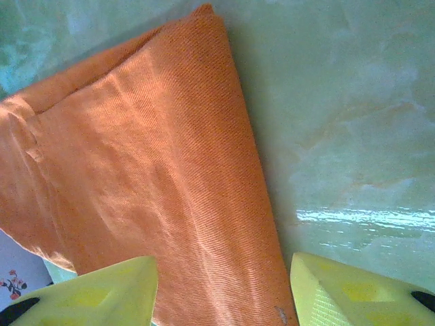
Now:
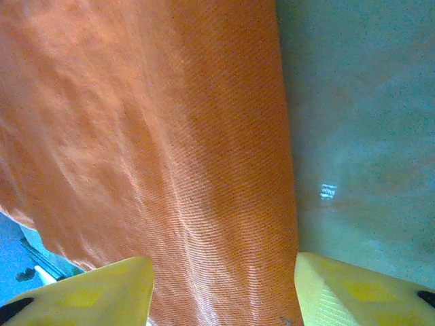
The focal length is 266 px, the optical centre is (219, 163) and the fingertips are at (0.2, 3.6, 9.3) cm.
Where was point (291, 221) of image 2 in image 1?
[271, 234]
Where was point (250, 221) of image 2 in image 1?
[245, 236]
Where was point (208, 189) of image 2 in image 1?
[216, 218]
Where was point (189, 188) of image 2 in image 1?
[204, 219]
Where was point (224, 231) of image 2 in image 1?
[229, 245]
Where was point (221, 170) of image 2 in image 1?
[223, 205]
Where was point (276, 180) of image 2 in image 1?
[259, 207]
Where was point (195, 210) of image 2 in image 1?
[209, 233]
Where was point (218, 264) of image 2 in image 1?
[228, 270]
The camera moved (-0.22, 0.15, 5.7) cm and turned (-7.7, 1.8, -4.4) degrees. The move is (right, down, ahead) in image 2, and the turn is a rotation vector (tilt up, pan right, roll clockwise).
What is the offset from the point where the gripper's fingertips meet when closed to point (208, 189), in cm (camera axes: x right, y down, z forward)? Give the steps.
In image 1: (216, 218)
Lens distortion: small
Corrected for the turn = (216, 218) rotated by (7.7, -1.8, 4.4) degrees = (205, 181)
Shift in y = 181 - 189 = -8 px, too small to triangulate
Depth by eye ≈ 9.9 cm
Right of the camera = (x - centre x) × depth / focal length = (208 - 219) × 9.9 / 266 = -0.4 cm
Down from the camera = (y - centre y) × depth / focal length = (189 - 163) × 9.9 / 266 = 1.0 cm
Offset = (right, down, depth) - fingertips = (-0.4, 1.0, 9.9) - (0.2, 3.6, 9.3) = (-0.6, -2.6, 0.6) cm
Would the fingertips close on that exact spot? no
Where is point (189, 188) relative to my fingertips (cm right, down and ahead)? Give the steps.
In image 1: (204, 219)
Lens distortion: small
Corrected for the turn = (204, 219) rotated by (7.7, -1.8, 4.4) degrees = (193, 181)
Shift in y = 181 - 188 = -7 px, too small to triangulate
Depth by eye ≈ 10.3 cm
Right of the camera = (x - centre x) × depth / focal length = (189 - 219) × 10.3 / 266 = -1.2 cm
Down from the camera = (y - centre y) × depth / focal length = (188 - 163) × 10.3 / 266 = 1.0 cm
Offset = (right, down, depth) - fingertips = (-1.2, 1.0, 10.3) - (0.2, 3.6, 9.3) = (-1.4, -2.6, 1.0) cm
Would the fingertips close on that exact spot? no
